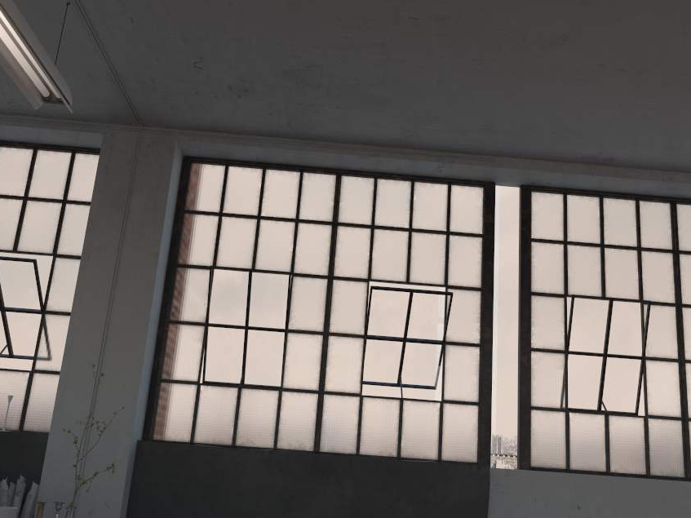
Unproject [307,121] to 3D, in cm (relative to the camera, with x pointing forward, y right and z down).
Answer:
(538, -28, -102)

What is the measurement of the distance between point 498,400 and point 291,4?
906 inches

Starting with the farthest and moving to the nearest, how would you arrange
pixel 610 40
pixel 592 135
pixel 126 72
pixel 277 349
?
pixel 277 349, pixel 592 135, pixel 126 72, pixel 610 40

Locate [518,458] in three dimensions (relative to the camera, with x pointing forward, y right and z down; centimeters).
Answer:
(537, 129, 149)

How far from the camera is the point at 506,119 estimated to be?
512 cm

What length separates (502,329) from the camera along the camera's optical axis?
26.0 m

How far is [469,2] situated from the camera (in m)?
3.90

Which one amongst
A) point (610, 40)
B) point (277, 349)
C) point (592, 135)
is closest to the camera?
point (610, 40)

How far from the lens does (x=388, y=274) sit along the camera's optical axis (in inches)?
226

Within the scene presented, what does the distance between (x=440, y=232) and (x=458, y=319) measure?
2.38 feet

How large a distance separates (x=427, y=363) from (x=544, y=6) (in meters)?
2.87

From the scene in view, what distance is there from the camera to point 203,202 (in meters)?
5.85

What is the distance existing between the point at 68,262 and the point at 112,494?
6.05ft

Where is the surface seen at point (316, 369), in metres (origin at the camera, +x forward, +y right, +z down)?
(5.51, -0.22, 0.84)

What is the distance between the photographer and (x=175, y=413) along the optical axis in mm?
5381

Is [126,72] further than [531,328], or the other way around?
[531,328]

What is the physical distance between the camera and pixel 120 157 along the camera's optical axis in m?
5.59

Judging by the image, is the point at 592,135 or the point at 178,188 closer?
the point at 592,135

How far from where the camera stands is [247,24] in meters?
4.26

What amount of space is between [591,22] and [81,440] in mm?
4194

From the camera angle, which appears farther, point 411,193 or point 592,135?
point 411,193

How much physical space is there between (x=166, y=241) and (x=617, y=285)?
359cm

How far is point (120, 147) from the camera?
5.61 meters
